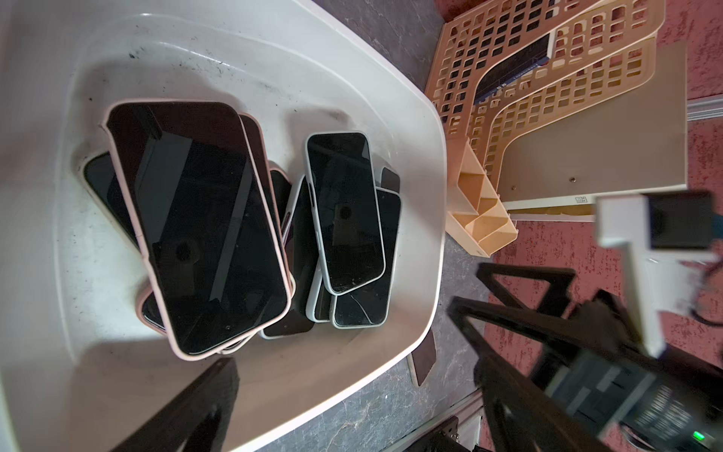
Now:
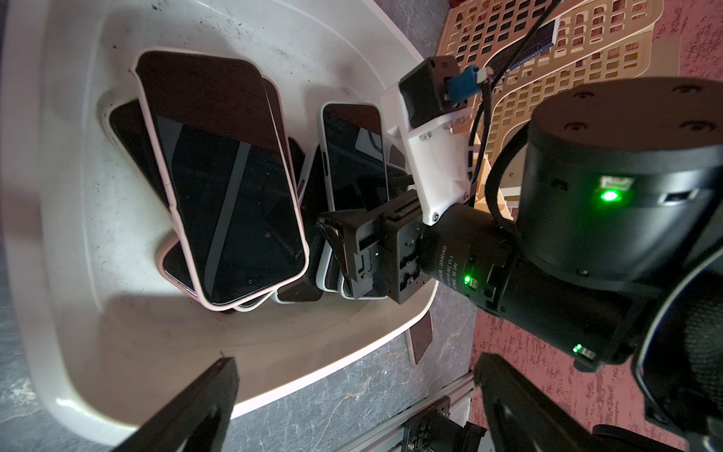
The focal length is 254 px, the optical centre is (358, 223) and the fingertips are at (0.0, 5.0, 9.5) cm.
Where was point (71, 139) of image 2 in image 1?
[45, 195]
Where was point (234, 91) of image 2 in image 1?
[210, 135]
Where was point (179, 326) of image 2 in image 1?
[161, 370]
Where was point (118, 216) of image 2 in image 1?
[97, 264]
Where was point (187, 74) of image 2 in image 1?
[160, 122]
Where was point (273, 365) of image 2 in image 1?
[261, 408]
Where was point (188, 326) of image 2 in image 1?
[171, 369]
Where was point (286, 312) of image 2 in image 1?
[275, 346]
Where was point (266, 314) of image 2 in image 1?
[253, 350]
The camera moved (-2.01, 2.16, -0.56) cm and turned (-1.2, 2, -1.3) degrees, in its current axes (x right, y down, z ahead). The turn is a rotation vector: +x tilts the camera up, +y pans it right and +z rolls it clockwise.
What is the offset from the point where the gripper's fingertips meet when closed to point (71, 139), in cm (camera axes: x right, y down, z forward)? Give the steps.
Same point in image 1: (45, 195)
Lens distortion: small
Corrected for the turn = (45, 195) rotated by (1.2, -2, 1.3) degrees = (22, 181)
Shift in x = 22 - 71 = -49 px
Pixels from centre = 22 - 358 = -336 px
Depth = (focal length · move right - pixels from centre · move ahead) / shift = (254 · (-2.01) - (-336) · (-0.56)) / (-49) = (-510.54 - 188.16) / (-49) = -698.7 / (-49) = 14.3 cm
Right of the camera ≈ -16.3 cm
Down from the camera ≈ -4.5 cm
From the fingertips = (right, down, depth) - fingertips = (-16.3, -4.5, 14.3) - (0.0, 5.0, 9.5) = (-16.3, -9.5, 4.8) cm
Would closing now pinch that exact spot? no
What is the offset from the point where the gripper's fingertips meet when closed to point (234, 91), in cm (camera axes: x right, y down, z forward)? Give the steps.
Same point in image 1: (210, 135)
Lens distortion: small
Corrected for the turn = (210, 135) rotated by (1.2, -2, 1.3) degrees = (199, 123)
Shift in x = 199 - 234 = -35 px
Pixels from centre = 199 - 358 = -159 px
Depth = (focal length · move right - pixels from centre · move ahead) / shift = (254 · (-2.01) - (-159) · (-0.56)) / (-35) = (-510.54 - 89.04) / (-35) = -599.58 / (-35) = 17.1 cm
Right of the camera ≈ -8.4 cm
Down from the camera ≈ -8.4 cm
From the fingertips = (right, down, depth) - fingertips = (-8.4, -8.4, 17.1) - (0.0, 5.0, 9.5) = (-8.4, -13.4, 7.6) cm
Would closing now pinch that exact spot? no
